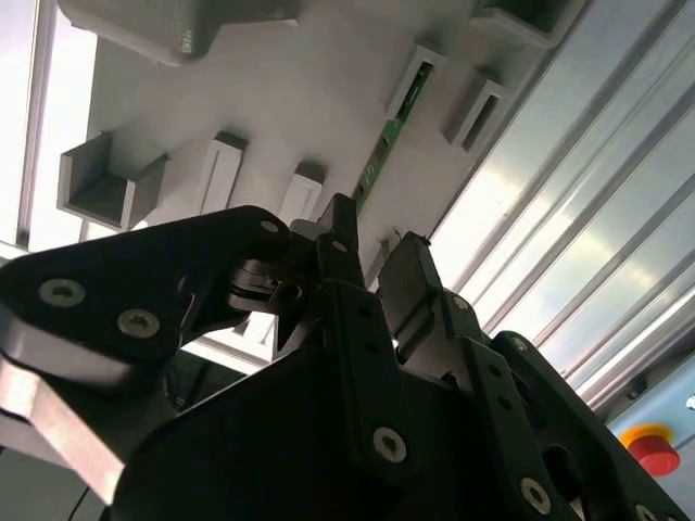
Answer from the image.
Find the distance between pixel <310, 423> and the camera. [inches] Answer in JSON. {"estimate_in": 2.8}
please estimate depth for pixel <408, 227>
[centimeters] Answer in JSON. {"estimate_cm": 26.5}
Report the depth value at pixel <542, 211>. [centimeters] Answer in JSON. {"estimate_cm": 26.2}
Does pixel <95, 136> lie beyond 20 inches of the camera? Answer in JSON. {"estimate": false}
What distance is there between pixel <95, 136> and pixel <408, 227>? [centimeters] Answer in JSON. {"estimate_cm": 19.0}
